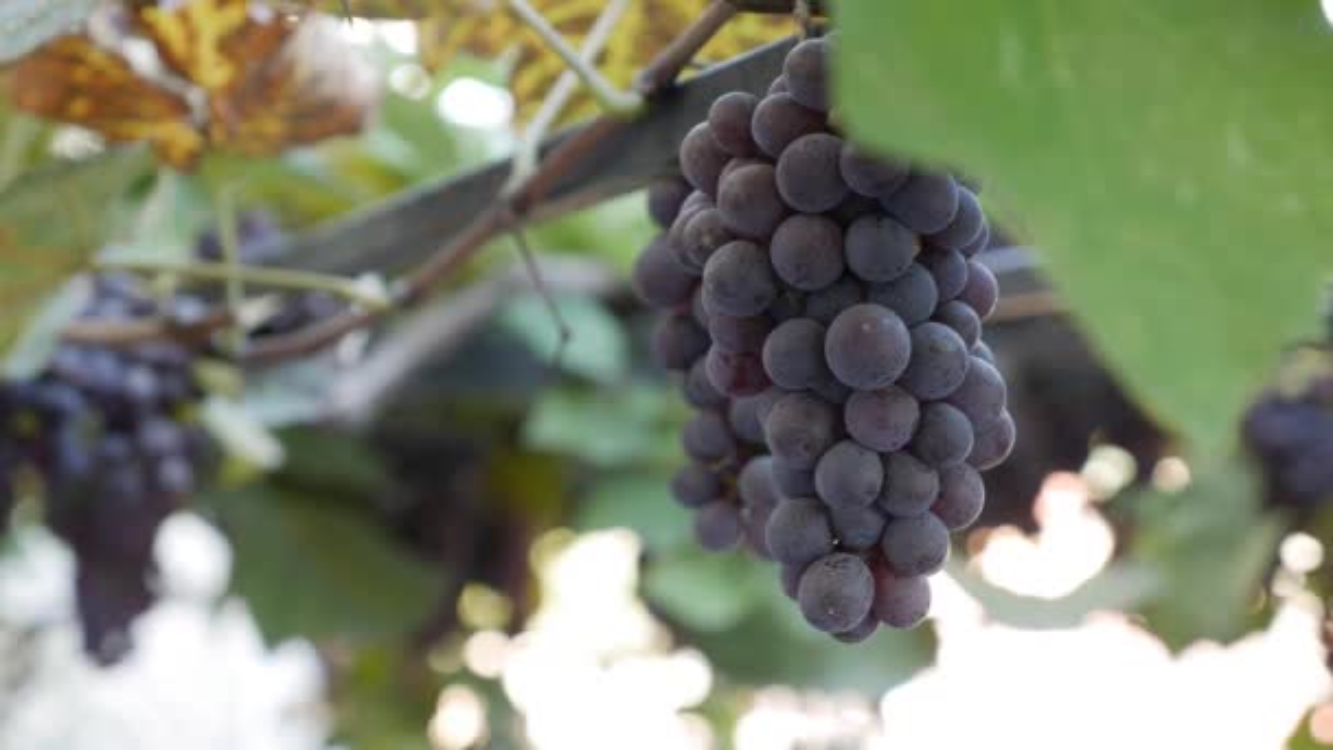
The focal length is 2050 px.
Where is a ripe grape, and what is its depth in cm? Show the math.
Position in the image: (867, 347)
Edge pixels: (825, 358), (908, 334)
Size in the image = sqrt((908 - 825)^2 + (358 - 334)^2) = 86 px
Actual size: about 1.7 cm
Depth = focal length * actual size / size in the image = 2050 * 1.7 / 86 = 40.5 cm
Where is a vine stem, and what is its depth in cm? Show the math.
Position in the image: (251, 277)
Edge pixels: (95, 262), (389, 297)
Size in the image = sqrt((389 - 95)^2 + (297 - 262)^2) = 296 px
Actual size: about 8.9 cm
Depth = focal length * actual size / size in the image = 2050 * 8.9 / 296 = 61.6 cm
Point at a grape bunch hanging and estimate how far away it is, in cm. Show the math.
Position in the image: (827, 349)
Edge pixels: (788, 55), (889, 626)
Size in the image = sqrt((889 - 788)^2 + (626 - 55)^2) = 580 px
Actual size: about 11.5 cm
Depth = focal length * actual size / size in the image = 2050 * 11.5 / 580 = 40.6 cm
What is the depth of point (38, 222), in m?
0.582
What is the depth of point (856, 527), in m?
0.407
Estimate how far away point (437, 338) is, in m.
0.848
